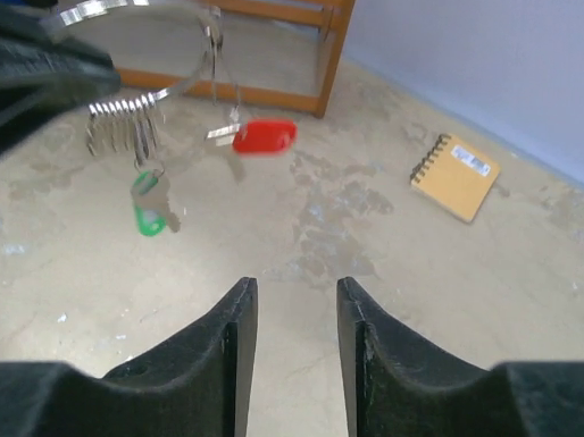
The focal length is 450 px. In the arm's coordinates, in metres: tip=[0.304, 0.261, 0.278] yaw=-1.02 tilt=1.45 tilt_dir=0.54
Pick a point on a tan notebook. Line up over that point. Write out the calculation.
Tan notebook: at (456, 175)
Where the gripper would land: (255, 422)
Gap right in the picture ≈ 0.222 m
Gap up in the picture ≈ 0.279 m
Picture right, in the arm's axes = (cos(yaw), sin(yaw)) = (cos(-1.02), sin(-1.02)) = (0.523, -0.852)
Picture up, in the arm's axes = (-sin(yaw), cos(yaw)) = (0.852, 0.523)
Move = gap right · picture right + gap up · picture up = 0.222 · (0.523, -0.852) + 0.279 · (0.852, 0.523) = (0.354, -0.043) m
Target = tip + move = (0.304, 0.261) + (0.354, -0.043) = (0.658, 0.218) m
Length of the move = √(0.354² + (-0.043)²) = 0.357 m
Lined up before the move (within 0.02 m)? 0.357 ≥ 0.02, so no
